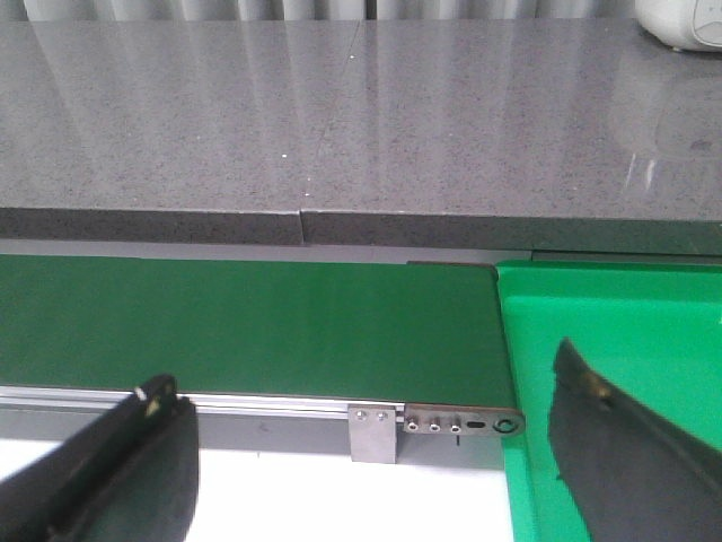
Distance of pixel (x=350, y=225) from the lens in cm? 53.4 cm
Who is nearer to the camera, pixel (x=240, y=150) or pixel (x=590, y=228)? pixel (x=590, y=228)
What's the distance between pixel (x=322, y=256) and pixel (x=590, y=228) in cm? 25.5 cm
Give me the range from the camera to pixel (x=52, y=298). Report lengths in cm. 47.7 cm
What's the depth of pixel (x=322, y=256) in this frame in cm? 56.1 cm
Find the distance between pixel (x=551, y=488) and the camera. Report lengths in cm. 40.3 cm
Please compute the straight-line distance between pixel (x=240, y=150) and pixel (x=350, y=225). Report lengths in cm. 18.1 cm
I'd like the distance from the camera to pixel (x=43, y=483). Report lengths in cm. 7.5 cm
